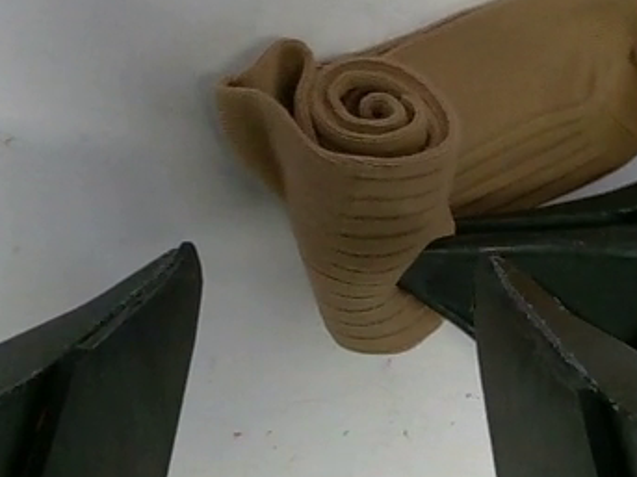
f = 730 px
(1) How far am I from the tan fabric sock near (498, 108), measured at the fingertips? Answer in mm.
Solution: approx 105 millimeters
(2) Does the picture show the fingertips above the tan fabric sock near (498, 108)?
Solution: no
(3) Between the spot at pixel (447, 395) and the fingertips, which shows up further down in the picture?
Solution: the spot at pixel (447, 395)
